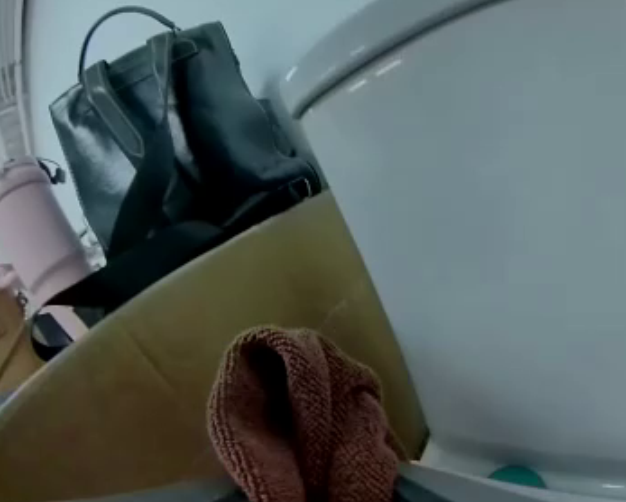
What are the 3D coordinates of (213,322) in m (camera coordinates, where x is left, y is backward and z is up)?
(0.079, -0.204, -0.054)

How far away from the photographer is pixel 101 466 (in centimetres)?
12.0

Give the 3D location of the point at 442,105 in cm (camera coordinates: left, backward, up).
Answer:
(-5.3, -10.7, 6.4)

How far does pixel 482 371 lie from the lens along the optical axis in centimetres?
14.3

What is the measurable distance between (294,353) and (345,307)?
0.800 ft

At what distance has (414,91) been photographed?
0.112 metres

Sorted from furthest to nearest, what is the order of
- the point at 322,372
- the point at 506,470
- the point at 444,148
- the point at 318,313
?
the point at 318,313 → the point at 506,470 → the point at 444,148 → the point at 322,372

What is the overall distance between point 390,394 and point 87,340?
0.366m

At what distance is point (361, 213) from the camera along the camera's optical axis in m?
0.160

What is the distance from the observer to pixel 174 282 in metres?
0.191

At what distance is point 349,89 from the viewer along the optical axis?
13.0 cm

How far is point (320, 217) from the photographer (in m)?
0.312

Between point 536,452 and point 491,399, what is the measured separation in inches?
2.59

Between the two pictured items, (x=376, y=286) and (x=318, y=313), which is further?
(x=318, y=313)

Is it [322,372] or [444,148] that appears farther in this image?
[444,148]

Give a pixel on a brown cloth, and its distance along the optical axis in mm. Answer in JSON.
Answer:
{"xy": [298, 483], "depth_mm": 57}

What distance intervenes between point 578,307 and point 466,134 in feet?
0.315

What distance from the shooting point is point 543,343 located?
11.1 cm

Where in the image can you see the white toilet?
(625, 210)
